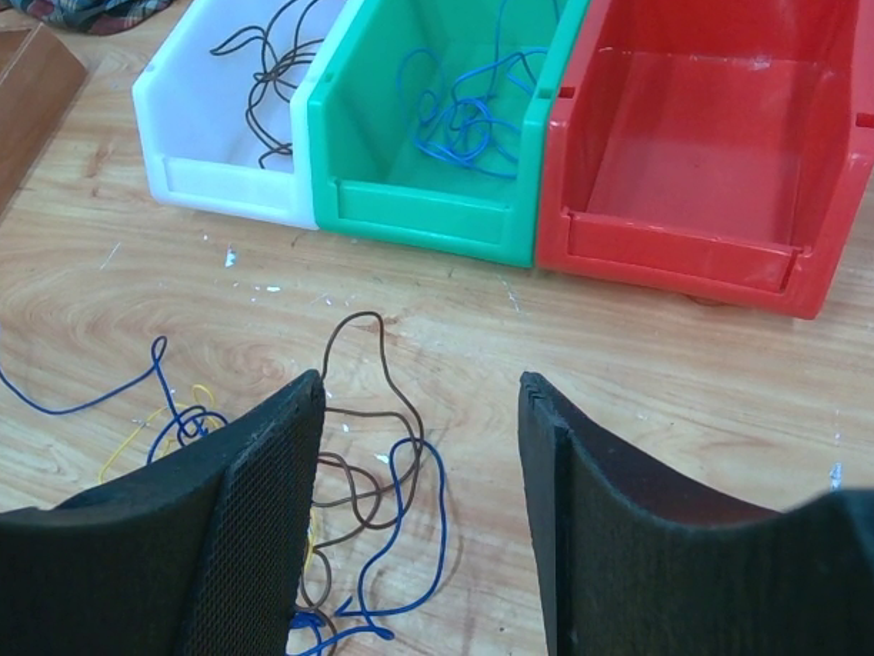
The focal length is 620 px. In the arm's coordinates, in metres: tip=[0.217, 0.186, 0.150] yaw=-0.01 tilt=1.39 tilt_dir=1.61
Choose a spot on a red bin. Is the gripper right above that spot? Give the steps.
Red bin: pixel (716, 149)
Where the gripper would land: (513, 510)
Offset right in the image: about 0.118 m
Offset up in the image: about 0.178 m
Image right, in the arm's axes = (cos(yaw), sin(yaw)) = (cos(-0.01), sin(-0.01)) = (1.000, -0.010)
Image up, in the arm's axes = (-sin(yaw), cos(yaw)) = (0.010, 1.000)
Move = offset right * image right + offset up * image up = 0.118 * (1.000, -0.010) + 0.178 * (0.010, 1.000) = (0.120, 0.177) m
New position = tip + move = (0.217, 0.186) + (0.120, 0.177) = (0.337, 0.363) m
Distance to move = sqrt(0.120^2 + 0.177^2) = 0.214 m
Lined up (within 0.02 m)? 0.214 >= 0.02, so no
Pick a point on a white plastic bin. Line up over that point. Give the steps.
White plastic bin: pixel (202, 149)
Where the gripper would land: (513, 510)
Offset right in the image: about -0.182 m
Offset up in the image: about 0.222 m
Image right, in the arm's axes = (cos(yaw), sin(yaw)) = (cos(-0.01), sin(-0.01)) = (1.000, -0.010)
Image up, in the arm's axes = (-sin(yaw), cos(yaw)) = (0.010, 1.000)
Move = offset right * image right + offset up * image up = -0.182 * (1.000, -0.010) + 0.222 * (0.010, 1.000) = (-0.180, 0.224) m
New position = tip + move = (0.217, 0.186) + (-0.180, 0.224) = (0.037, 0.410) m
Distance to move = sqrt((-0.180)^2 + 0.224^2) = 0.287 m
Lined up to begin with (within 0.02 m)? 0.287 >= 0.02, so no
